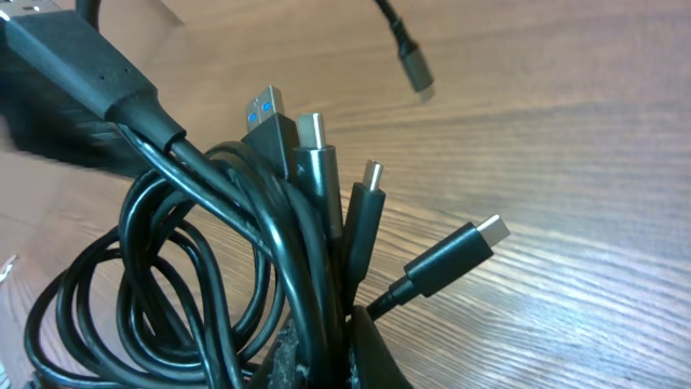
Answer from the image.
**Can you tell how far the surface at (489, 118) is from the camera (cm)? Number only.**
33.3

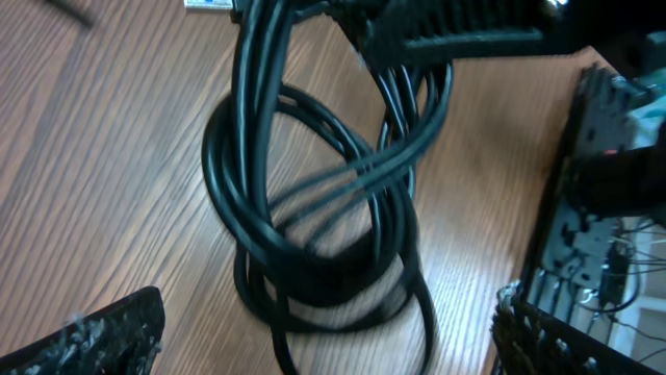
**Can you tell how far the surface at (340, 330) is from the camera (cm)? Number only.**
31.1

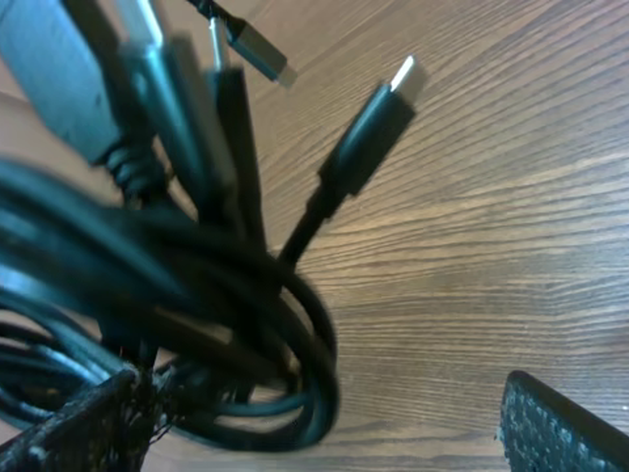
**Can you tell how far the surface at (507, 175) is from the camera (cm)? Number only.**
28.7

